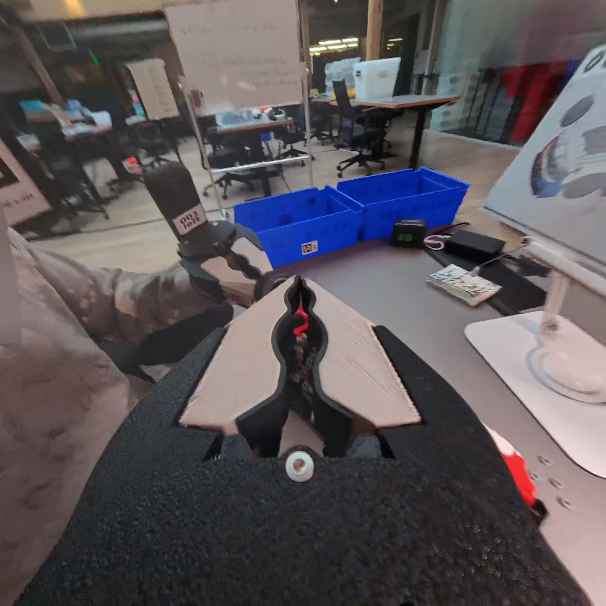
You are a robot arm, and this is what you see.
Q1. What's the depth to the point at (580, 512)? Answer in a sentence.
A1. It's 0.8 feet away.

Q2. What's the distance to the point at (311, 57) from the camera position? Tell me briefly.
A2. About 16.3 feet from the camera.

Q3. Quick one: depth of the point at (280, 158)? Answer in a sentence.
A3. It's about 12.4 feet away.

